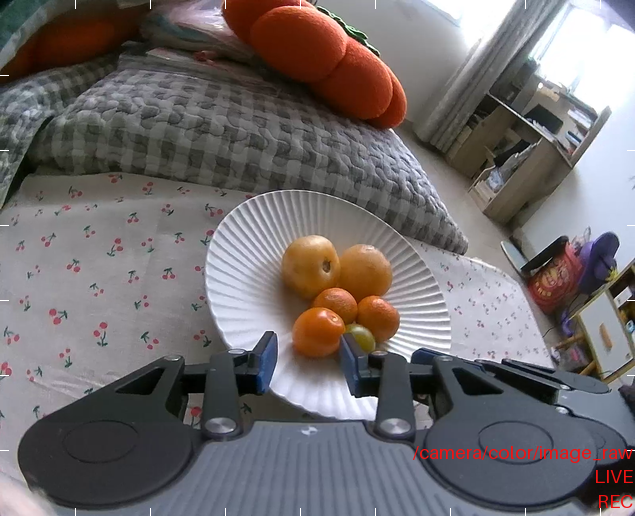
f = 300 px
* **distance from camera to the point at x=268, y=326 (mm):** 207
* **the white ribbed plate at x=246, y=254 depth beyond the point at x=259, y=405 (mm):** 37
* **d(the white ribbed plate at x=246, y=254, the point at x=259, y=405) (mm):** 113
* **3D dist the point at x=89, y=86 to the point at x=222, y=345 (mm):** 427
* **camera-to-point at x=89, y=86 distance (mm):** 280
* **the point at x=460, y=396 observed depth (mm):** 67
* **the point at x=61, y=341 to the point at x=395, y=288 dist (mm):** 290
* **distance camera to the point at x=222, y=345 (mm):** 204
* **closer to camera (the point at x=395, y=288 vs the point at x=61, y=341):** point at x=61, y=341
